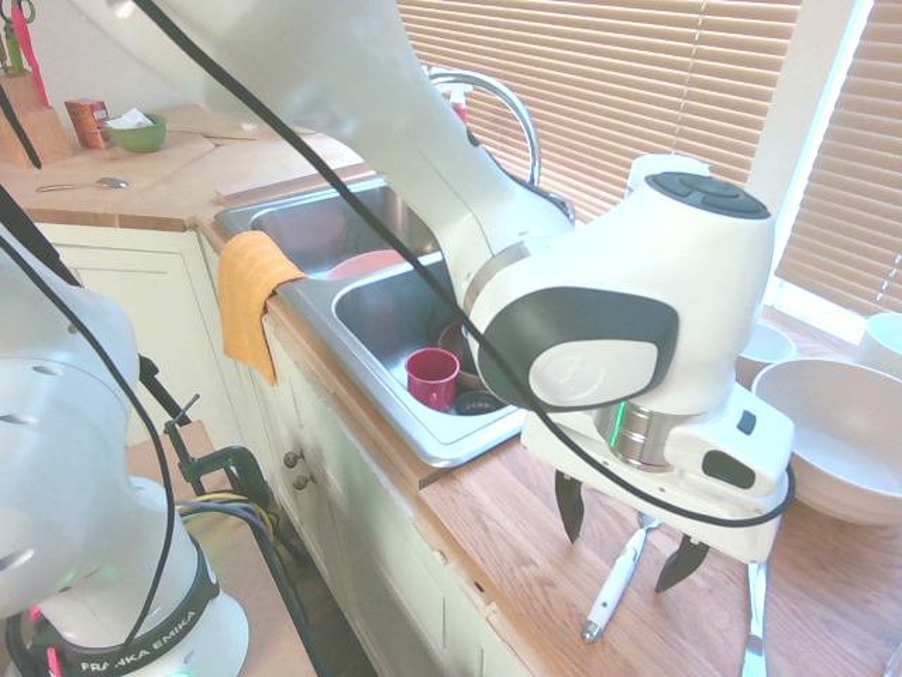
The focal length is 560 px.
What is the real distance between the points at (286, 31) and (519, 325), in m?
0.17
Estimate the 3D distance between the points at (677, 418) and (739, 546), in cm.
12.0
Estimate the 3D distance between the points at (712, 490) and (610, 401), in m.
0.14
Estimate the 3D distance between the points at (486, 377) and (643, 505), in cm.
19.9
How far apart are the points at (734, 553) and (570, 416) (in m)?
0.15
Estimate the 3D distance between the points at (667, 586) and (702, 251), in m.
0.31
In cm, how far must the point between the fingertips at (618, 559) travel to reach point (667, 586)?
5.0
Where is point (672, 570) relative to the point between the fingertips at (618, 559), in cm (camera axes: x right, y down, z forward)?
2.8, -1.2, -5.3
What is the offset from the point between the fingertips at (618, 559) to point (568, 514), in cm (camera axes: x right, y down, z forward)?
-4.5, -4.2, -0.5
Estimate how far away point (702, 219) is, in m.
0.28
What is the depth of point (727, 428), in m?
0.35
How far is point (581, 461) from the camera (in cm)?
44.6
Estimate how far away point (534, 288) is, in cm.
28.9
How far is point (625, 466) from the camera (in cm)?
41.9
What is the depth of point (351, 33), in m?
0.21
